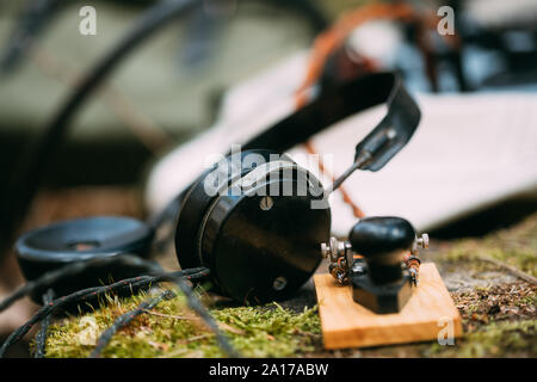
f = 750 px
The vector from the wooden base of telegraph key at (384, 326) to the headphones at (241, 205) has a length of 3.0in.
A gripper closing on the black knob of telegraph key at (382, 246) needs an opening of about 1.0in.
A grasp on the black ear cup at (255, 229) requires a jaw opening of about 2.5in.
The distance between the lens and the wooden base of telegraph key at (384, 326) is 11.5in.
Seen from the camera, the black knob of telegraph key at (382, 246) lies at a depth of 11.2in.
